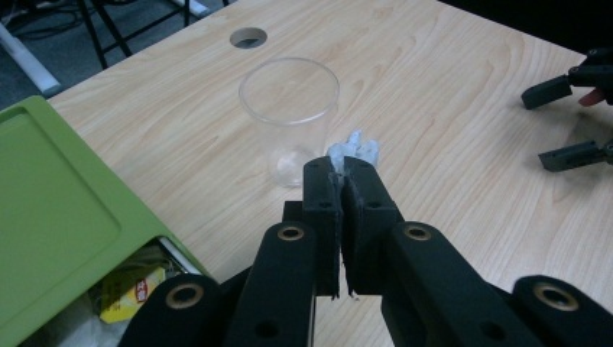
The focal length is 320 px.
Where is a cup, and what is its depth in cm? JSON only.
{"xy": [288, 91], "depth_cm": 26.0}
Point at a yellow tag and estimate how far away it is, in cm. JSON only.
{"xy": [129, 285], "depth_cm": 17.7}
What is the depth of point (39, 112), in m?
0.161
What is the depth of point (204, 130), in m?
0.327
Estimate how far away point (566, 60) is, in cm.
38.5
